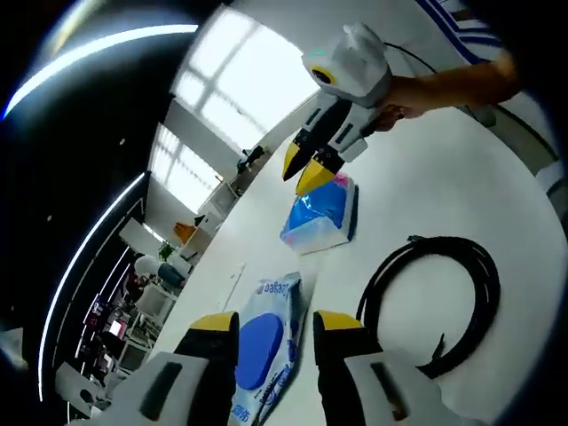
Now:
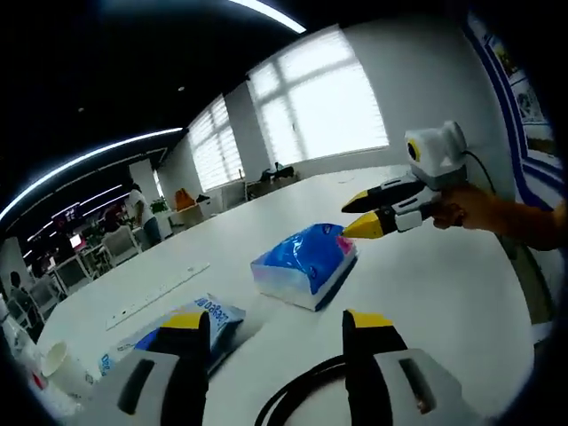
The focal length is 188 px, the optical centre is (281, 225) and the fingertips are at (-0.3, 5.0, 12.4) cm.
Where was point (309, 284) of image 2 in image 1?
[332, 222]
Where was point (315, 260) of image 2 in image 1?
[326, 203]
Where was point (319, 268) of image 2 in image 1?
[332, 208]
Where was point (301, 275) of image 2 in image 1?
[322, 220]
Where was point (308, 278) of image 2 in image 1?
[329, 218]
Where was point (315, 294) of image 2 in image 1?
[341, 227]
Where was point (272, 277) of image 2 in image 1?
[302, 236]
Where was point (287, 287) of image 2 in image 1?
[318, 237]
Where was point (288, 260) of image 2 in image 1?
[306, 214]
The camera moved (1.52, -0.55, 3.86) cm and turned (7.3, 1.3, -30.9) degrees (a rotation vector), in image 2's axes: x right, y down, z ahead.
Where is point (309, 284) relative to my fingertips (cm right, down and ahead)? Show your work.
Same point in image 1: (332, 222)
Lens distortion: too large to triangulate
Depth by eye ≈ 19.7 cm
Right of the camera ≈ 3.0 cm
Down from the camera ≈ 6.4 cm
Offset = (right, down, depth) − fingertips = (3.0, 6.4, 19.7) − (-0.3, 5.0, 12.4) = (3.3, 1.4, 7.3) cm
If I closed now, would that point be between the fingertips? no
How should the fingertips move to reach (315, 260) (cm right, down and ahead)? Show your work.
Same point in image 1: (326, 203)
Lens distortion: small
Without the rotation = (326, 203) rotated by (-7.3, -1.3, 30.9) degrees = (320, 251)
Parallax in y = 251 − 260 = -9 px, too small to triangulate
Depth by eye ≈ 22.1 cm
Right of the camera = (x − centre x) × depth / focal length = (315 − 281) × 22.1 / 188 = 4.0 cm
Down from the camera = (y − centre y) × depth / focal length = (260 − 225) × 22.1 / 188 = 4.1 cm
Offset = (right, down, depth) − fingertips = (4.0, 4.1, 22.1) − (-0.3, 5.0, 12.4) = (4.3, -0.9, 9.7) cm
If I closed now, would that point be between the fingertips? no
